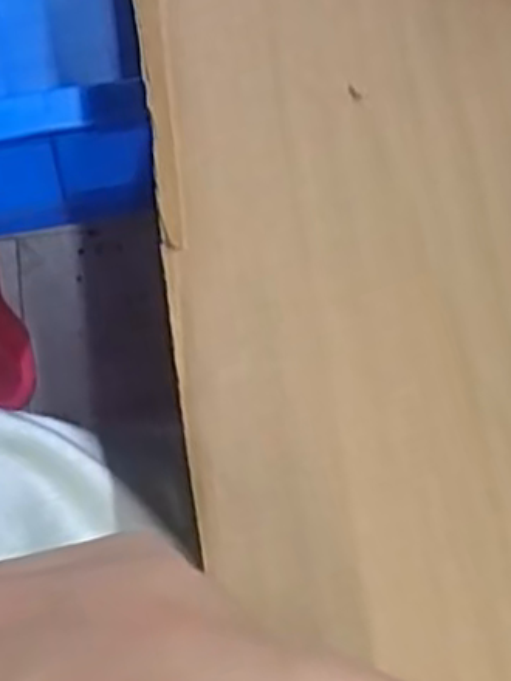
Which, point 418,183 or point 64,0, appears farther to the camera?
point 64,0

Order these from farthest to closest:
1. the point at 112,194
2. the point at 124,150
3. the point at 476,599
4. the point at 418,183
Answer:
the point at 112,194
the point at 124,150
the point at 418,183
the point at 476,599

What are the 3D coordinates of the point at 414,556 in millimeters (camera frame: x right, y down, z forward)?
(38, 51, 238)

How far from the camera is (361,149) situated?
266mm

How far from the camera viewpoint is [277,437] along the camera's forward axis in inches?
9.50

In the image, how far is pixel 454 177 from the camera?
10.44 inches

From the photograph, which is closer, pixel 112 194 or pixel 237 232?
pixel 237 232

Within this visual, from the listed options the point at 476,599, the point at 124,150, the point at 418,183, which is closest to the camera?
the point at 476,599

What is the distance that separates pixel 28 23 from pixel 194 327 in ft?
1.236

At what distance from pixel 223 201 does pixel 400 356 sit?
6.1 cm

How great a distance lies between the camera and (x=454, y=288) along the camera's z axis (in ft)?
0.843

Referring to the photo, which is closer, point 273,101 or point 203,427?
point 203,427

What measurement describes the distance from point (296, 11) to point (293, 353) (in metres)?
0.103

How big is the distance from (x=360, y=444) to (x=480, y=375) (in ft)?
0.122

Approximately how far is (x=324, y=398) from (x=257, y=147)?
7.2 centimetres

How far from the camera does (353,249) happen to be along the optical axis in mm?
259

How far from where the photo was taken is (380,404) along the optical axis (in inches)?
9.71

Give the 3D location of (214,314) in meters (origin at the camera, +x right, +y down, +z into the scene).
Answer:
(-0.011, -0.007, 0.249)

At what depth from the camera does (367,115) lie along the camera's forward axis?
0.269 meters

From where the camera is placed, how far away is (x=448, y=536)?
0.790 feet

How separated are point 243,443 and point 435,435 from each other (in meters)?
0.048

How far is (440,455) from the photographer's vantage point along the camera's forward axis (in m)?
0.246

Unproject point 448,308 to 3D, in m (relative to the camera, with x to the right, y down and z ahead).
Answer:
(0.050, -0.008, 0.255)
